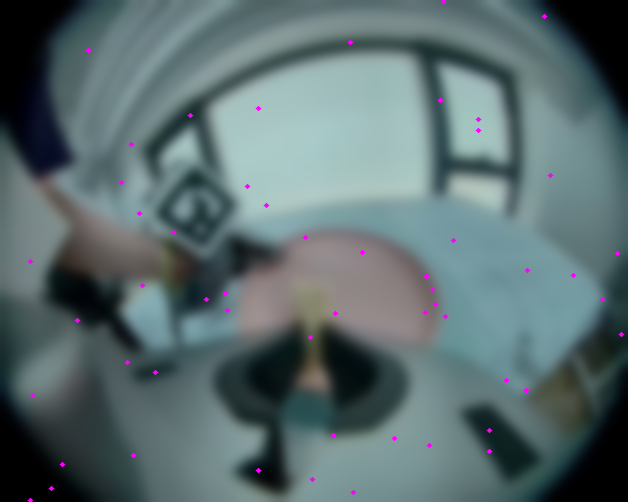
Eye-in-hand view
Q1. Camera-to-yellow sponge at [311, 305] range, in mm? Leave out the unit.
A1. 111

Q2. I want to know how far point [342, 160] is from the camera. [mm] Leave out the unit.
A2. 925

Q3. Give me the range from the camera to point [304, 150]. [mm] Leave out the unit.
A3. 923

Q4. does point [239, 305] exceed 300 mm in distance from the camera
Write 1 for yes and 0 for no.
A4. 0

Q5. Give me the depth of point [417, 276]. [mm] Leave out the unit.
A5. 182

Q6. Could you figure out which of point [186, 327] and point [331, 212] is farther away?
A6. point [331, 212]

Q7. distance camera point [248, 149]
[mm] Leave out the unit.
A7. 954

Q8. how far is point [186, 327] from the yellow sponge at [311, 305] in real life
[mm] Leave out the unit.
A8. 259

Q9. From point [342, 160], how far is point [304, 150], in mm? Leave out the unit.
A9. 276

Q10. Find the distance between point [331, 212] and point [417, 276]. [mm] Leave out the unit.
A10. 478

